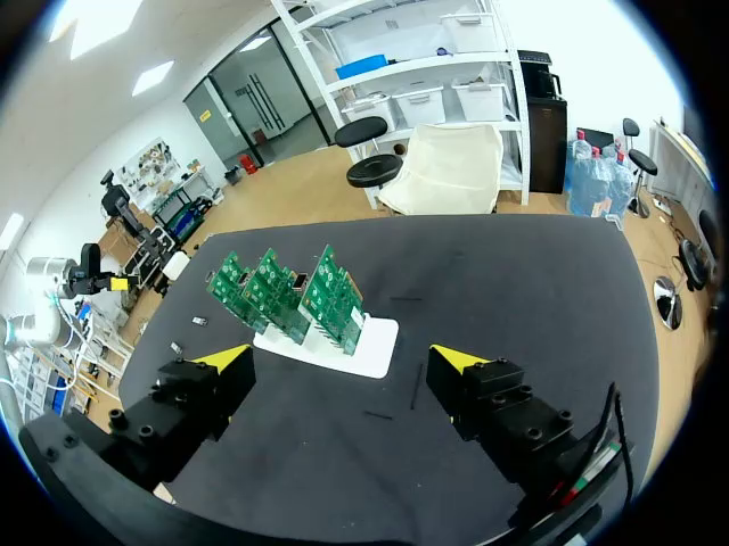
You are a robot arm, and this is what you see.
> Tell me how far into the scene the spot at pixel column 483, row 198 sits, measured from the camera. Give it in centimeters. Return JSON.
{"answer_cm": 87.8}
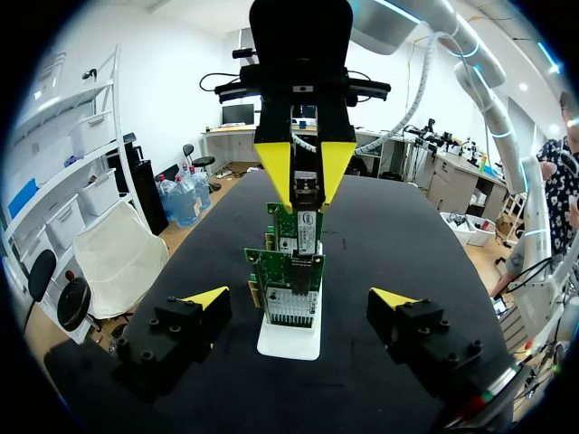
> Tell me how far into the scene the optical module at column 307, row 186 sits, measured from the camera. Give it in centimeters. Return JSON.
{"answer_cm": 11.4}
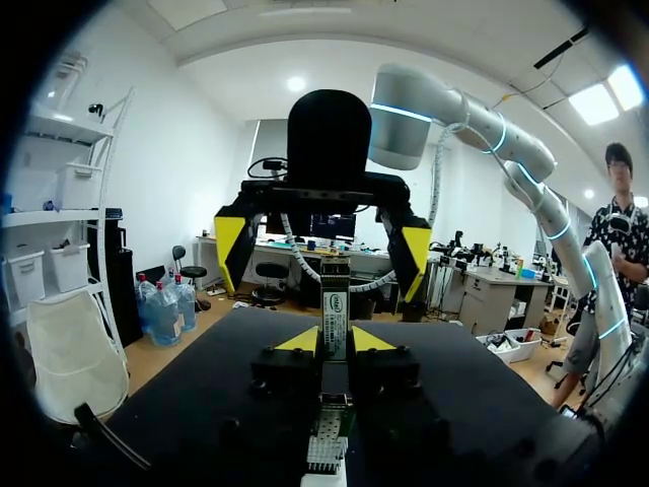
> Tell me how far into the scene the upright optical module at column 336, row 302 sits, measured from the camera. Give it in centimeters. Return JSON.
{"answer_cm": 10.6}
